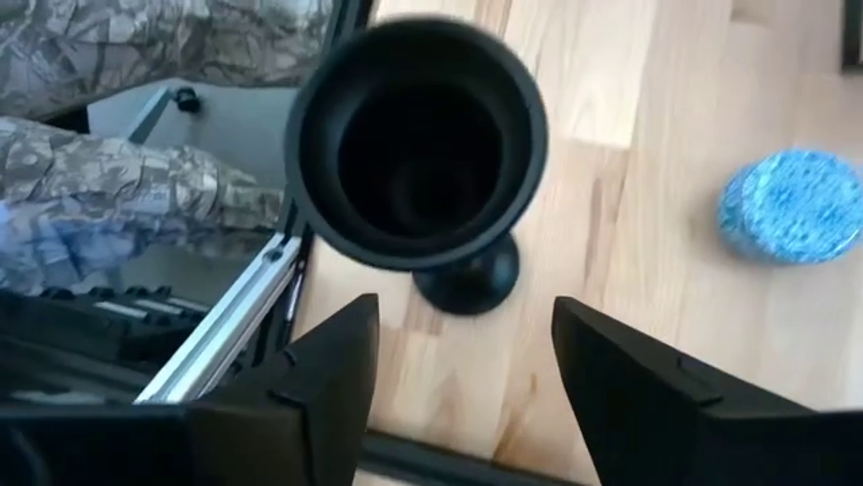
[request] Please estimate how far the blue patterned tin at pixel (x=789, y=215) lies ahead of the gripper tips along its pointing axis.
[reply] 12.0 centimeters
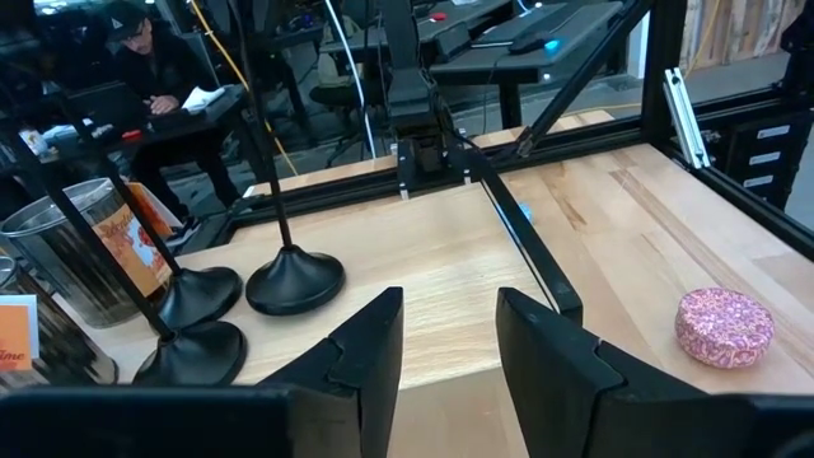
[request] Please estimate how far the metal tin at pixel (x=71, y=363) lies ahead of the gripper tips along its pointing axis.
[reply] 9.6 centimeters
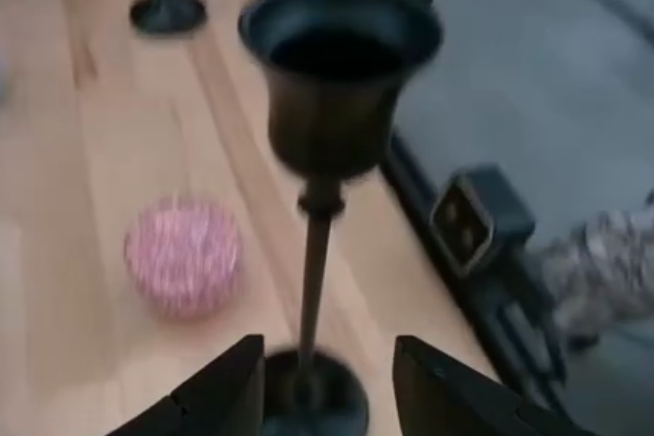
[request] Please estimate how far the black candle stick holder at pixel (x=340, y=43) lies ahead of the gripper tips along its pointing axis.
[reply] 0.8 centimeters
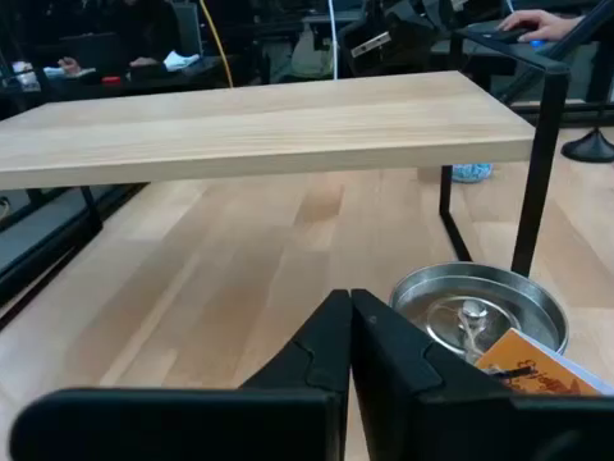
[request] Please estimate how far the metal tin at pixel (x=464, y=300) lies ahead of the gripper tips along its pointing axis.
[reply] 8.6 centimeters
